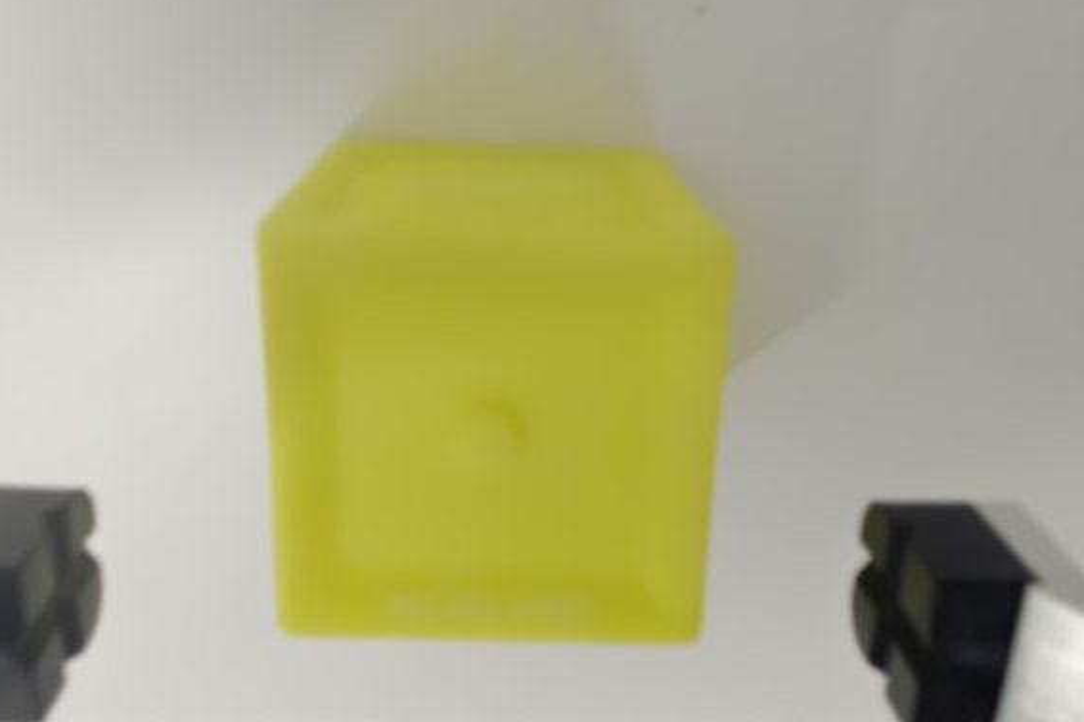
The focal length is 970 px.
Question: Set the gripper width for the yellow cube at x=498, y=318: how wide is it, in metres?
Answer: 0.051

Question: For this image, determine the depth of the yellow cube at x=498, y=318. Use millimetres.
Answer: 108

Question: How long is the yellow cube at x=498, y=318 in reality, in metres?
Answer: 0.073

